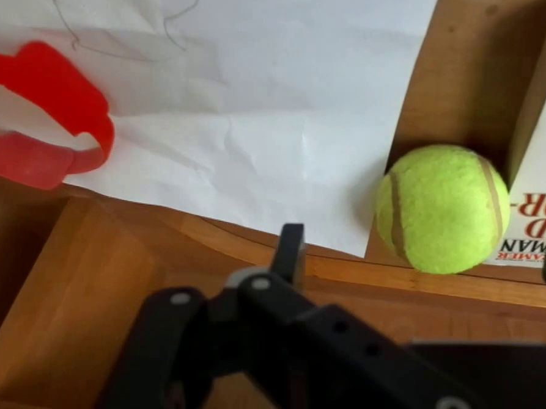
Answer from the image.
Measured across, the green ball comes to 5.9cm.
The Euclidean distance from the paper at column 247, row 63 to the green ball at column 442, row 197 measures 10.1cm.
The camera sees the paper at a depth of 18.8cm.
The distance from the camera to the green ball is 19.5cm.
